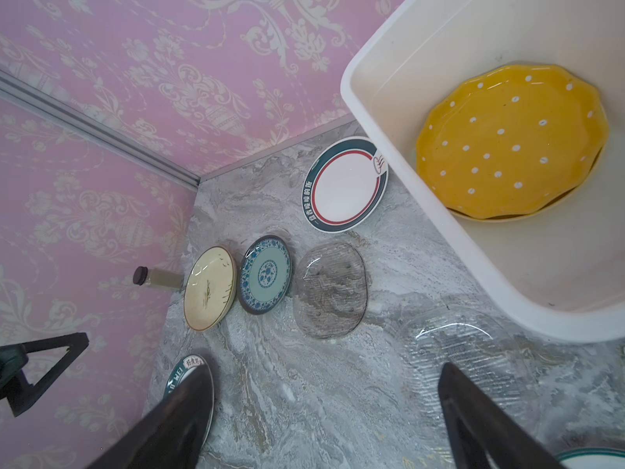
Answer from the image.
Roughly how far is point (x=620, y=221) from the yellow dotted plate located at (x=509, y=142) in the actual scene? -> About 5.2 inches.
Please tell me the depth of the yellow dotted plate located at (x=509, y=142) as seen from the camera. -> About 12.3 inches.
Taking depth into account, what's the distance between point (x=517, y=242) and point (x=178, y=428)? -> About 14.3 inches.
